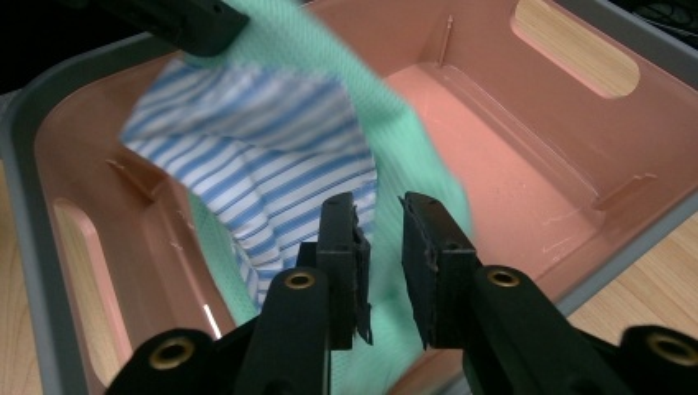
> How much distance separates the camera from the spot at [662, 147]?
Around 17.8 cm.
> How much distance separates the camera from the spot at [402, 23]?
Around 24.7 cm.
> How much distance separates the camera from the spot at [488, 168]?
Around 23.2 cm.
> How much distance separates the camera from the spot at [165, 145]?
Around 11.9 cm.
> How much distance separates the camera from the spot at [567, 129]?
Around 22.1 cm.
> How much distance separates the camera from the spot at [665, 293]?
Around 19.5 cm.
